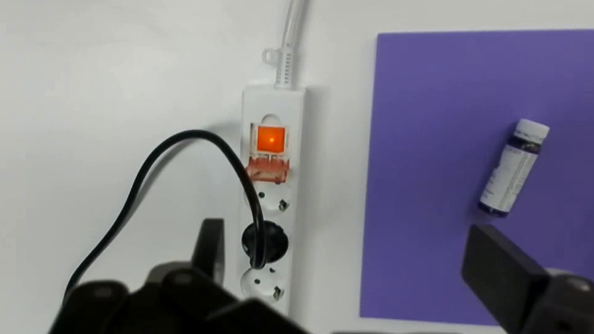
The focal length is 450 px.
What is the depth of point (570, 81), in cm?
34.9
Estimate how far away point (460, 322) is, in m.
0.422
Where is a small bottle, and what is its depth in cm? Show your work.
Location: (508, 175)
Opposite edges: (490, 212), (535, 121)
Apparent size = sqrt((535 - 490)^2 + (212 - 121)^2) = 102 px
Physical size: about 7.8 cm
Depth = focal length * physical size / apparent size = 450 * 7.8 / 102 = 34.4 cm
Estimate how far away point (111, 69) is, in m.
0.391
